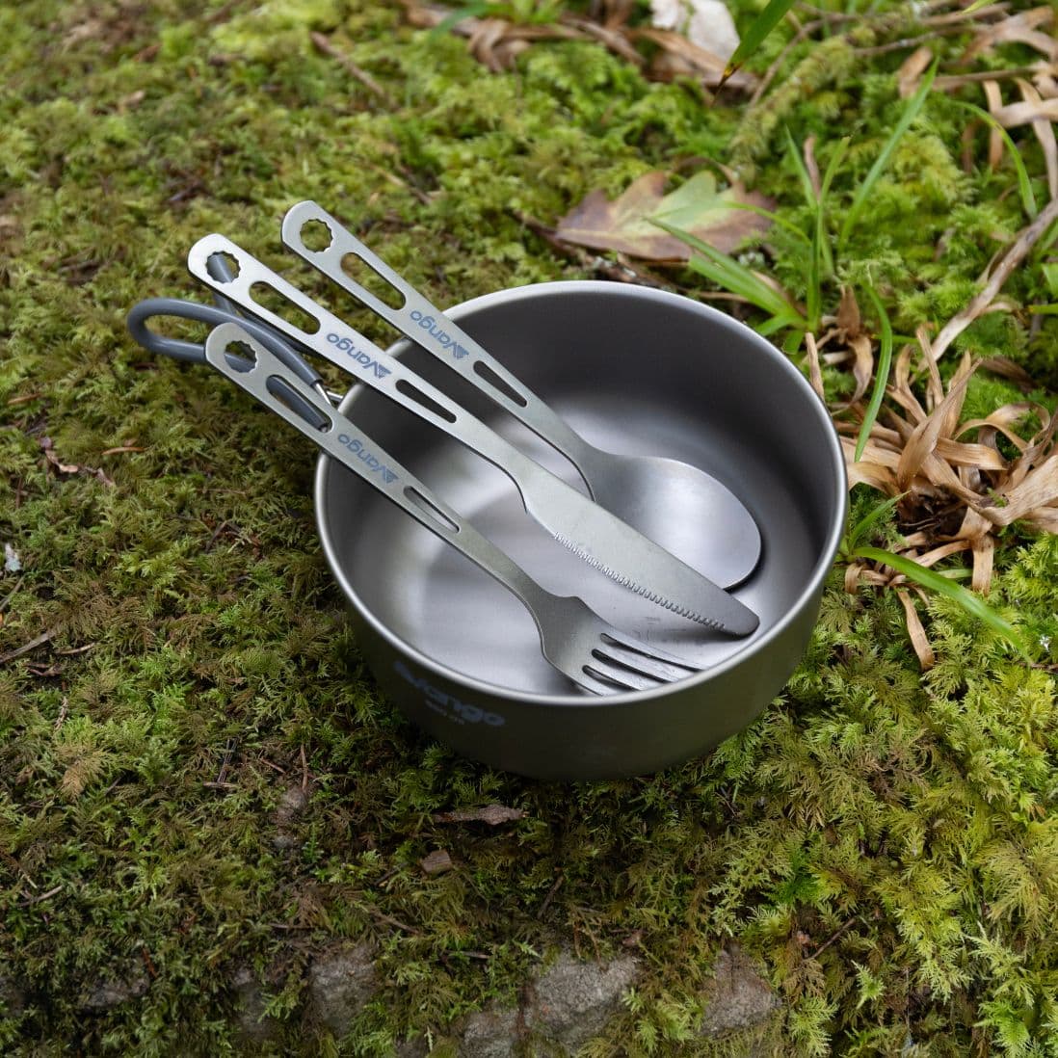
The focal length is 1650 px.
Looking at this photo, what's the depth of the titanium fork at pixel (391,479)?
about 39.5 cm
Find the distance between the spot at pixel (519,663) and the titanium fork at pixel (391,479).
about 6.1 cm
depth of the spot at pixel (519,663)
about 42.1 cm
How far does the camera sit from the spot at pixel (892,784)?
about 41.8 cm
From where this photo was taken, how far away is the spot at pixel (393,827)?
about 40.5 cm
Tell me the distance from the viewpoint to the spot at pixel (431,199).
about 53.8 cm
